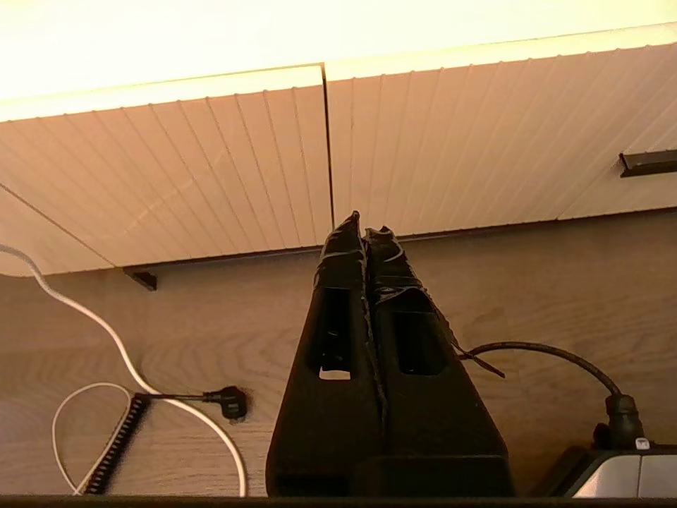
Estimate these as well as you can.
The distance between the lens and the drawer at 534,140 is 470 mm.
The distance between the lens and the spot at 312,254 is 807 mm.
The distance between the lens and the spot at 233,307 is 794 mm.
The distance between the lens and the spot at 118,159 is 404 mm.
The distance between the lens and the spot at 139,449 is 715 mm.
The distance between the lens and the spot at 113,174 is 423 mm.
